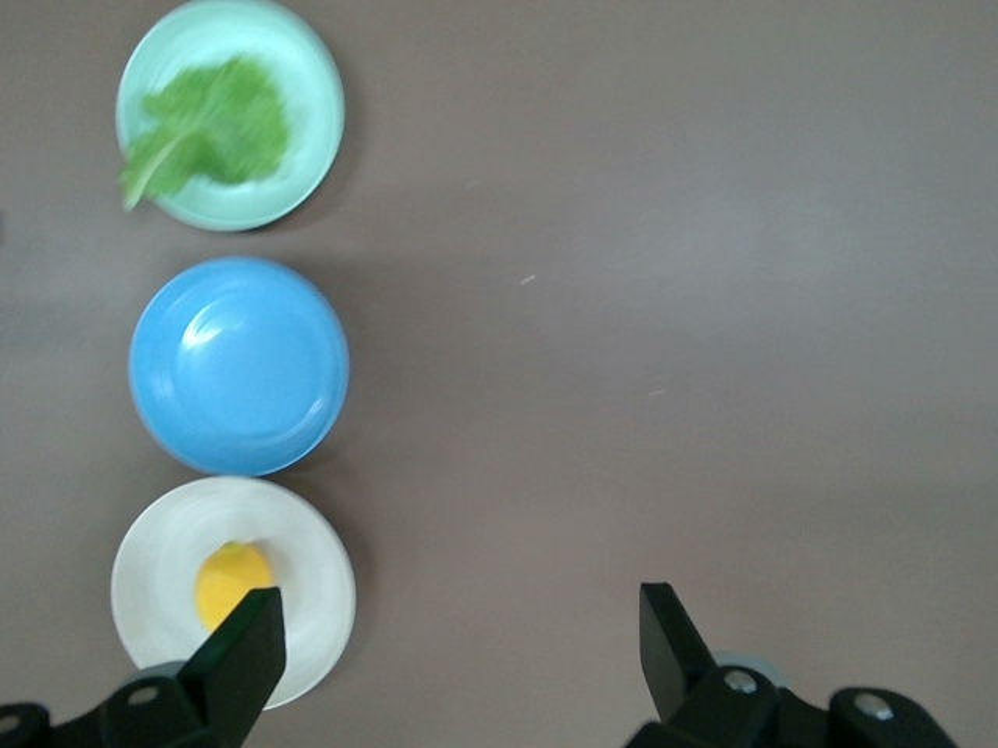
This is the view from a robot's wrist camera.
Operator: remaining TCP advance to the lemon? Reply in plain English.
Robot: The approach depth from the fingertips to the lemon is about 350 millimetres.
Operator: Compared with the jaws, is the lemon on the left or the right? Reply in plain English.
Robot: The side of the gripper that the lemon is on is the left.
